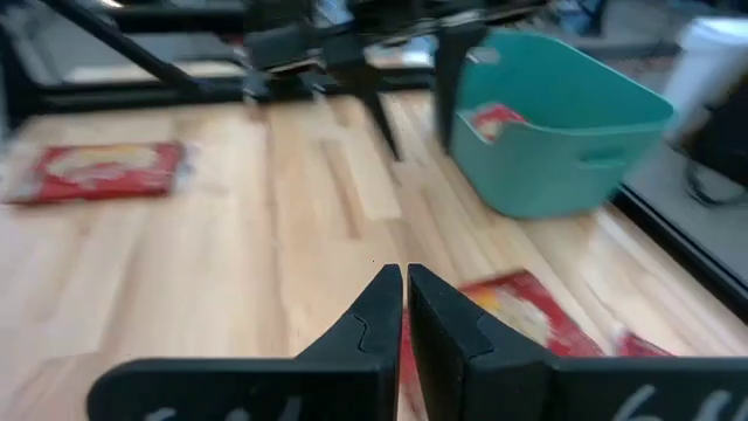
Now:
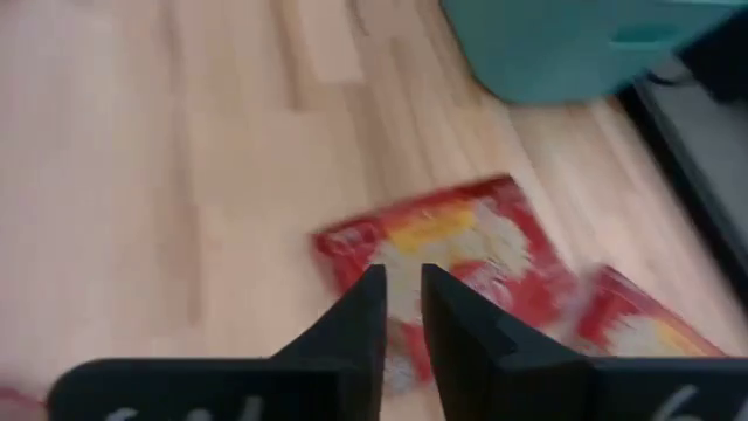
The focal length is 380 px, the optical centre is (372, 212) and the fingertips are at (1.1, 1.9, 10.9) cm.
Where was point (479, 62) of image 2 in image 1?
[488, 193]
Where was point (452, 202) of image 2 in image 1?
[476, 291]
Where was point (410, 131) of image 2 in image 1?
[440, 246]
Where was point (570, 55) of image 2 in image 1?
[550, 177]
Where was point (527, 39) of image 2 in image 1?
[513, 170]
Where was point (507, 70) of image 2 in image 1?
[510, 193]
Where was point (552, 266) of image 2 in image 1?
[571, 335]
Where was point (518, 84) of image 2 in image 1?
[521, 203]
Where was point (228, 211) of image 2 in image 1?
[306, 309]
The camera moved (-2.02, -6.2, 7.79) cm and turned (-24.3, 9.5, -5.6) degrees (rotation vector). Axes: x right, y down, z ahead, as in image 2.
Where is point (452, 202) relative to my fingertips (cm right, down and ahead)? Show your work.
Same point in image 1: (476, 291)
Lens distortion: small
Without the rotation = (476, 291) rotated by (24.3, -9.5, 5.6) degrees = (410, 134)
Shift in y = 134 - 202 = -68 px
Pixels from centre = 134 - 212 = -78 px
Depth = (focal length × move down - pixels from centre × move ahead) / shift = (380 × (-6.2) - (-78) × 7.79) / (-68) = (-2356 - (-607.62)) / (-68) = -1748.38 / (-68) = 25.7 cm
Right of the camera = (x - centre x) × depth / focal length = (452 - 372) × 25.7 / 380 = 5.4 cm
Down from the camera = (y - centre y) × depth / focal length = (202 - 212) × 25.7 / 380 = -0.7 cm
From the fingertips = (right, down, depth) - fingertips = (5.4, -0.7, 25.7) - (1.1, 1.9, 10.9) = (4.3, -2.6, 14.8) cm
Between the fingers? no
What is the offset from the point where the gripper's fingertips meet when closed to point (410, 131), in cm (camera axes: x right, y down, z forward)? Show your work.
Same point in image 1: (440, 246)
Lens distortion: small
Without the rotation = (440, 246) rotated by (24.3, -9.5, 5.6) degrees = (382, 84)
Shift in y = 84 - 131 = -47 px
Pixels from centre = 84 - 212 = -128 px
Depth = (focal length × move down - pixels from centre × move ahead) / shift = (380 × (-6.2) - (-128) × 7.79) / (-47) = (-2356 - (-997.12)) / (-47) = -1358.88 / (-47) = 28.9 cm
Right of the camera = (x - centre x) × depth / focal length = (410 - 372) × 28.9 / 380 = 2.9 cm
Down from the camera = (y - centre y) × depth / focal length = (131 - 212) × 28.9 / 380 = -6.2 cm
From the fingertips = (right, down, depth) - fingertips = (2.9, -6.2, 28.9) - (1.1, 1.9, 10.9) = (1.8, -8.1, 18.0) cm
Between the fingers? no
